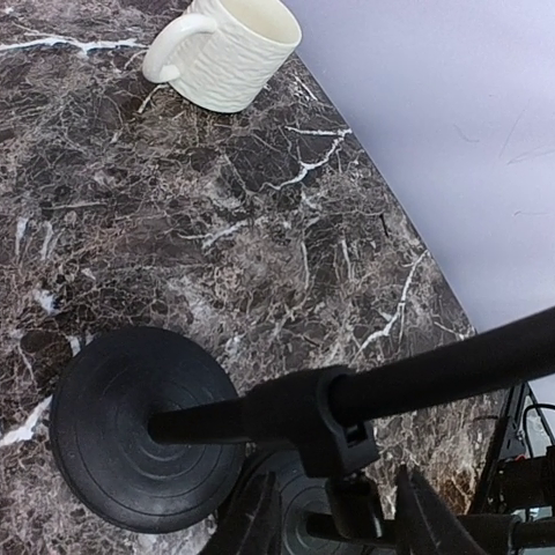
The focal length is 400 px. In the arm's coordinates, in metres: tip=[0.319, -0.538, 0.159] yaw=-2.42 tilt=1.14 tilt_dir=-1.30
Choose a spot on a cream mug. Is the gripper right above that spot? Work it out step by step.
Cream mug: at (219, 52)
Where the gripper would land: (168, 480)
Offset right in the picture: about -0.043 m, after correcting for the viewing angle (in raw pixels, the point is right of the landing spot)
Offset up in the picture: about 0.275 m
Picture right, in the arm's axes = (cos(yaw), sin(yaw)) = (cos(-2.42), sin(-2.42)) = (-0.751, -0.661)
Picture up, in the arm's axes = (-sin(yaw), cos(yaw)) = (0.661, -0.751)
Move = offset right * picture right + offset up * picture up = -0.043 * (-0.751, -0.661) + 0.275 * (0.661, -0.751) = (0.214, -0.178) m
Target = tip + move = (0.319, -0.538) + (0.214, -0.178) = (0.533, -0.716) m
Length of the move = sqrt(0.214^2 + (-0.178)^2) = 0.278 m
Lined up (within 0.02 m)? 0.278 >= 0.02, so no
